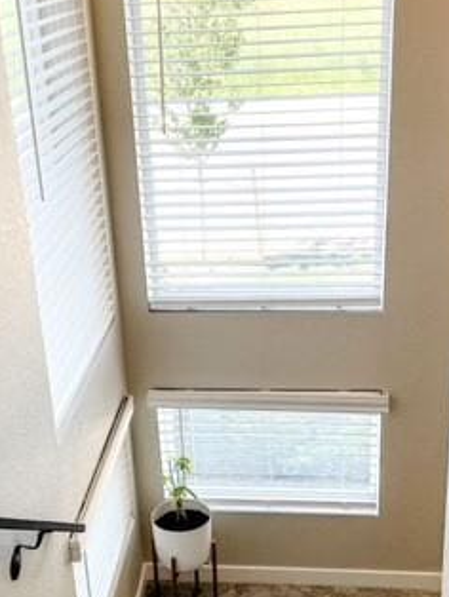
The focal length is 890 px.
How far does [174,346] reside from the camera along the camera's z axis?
362 cm

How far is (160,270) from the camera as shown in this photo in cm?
354

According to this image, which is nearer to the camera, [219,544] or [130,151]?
[130,151]

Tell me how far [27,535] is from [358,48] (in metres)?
1.97

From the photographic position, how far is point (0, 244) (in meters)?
2.07

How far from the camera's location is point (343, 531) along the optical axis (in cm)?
389

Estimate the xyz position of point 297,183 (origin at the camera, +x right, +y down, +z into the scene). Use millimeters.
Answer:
(269, -424, 3341)

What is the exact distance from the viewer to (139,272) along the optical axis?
3524 mm

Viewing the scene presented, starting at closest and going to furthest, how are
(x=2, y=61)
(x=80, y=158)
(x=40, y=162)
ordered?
(x=2, y=61), (x=40, y=162), (x=80, y=158)

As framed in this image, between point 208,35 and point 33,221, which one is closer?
point 33,221

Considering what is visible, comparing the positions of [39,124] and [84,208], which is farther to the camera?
[84,208]

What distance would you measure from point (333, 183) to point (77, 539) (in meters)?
1.57

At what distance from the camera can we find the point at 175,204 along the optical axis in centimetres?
342

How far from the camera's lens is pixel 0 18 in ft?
7.13

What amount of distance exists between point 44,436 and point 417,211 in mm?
1645

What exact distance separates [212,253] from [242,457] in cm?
95

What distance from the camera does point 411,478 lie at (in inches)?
147

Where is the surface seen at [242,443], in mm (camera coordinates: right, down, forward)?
(77, 629, 3839)

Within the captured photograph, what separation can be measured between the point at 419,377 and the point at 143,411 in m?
1.14

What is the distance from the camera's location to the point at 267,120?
10.7 feet

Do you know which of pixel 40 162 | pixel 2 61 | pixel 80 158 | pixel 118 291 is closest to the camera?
pixel 2 61

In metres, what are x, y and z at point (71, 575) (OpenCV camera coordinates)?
(-0.47, 0.86, 2.71)

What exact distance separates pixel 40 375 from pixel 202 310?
4.11 feet
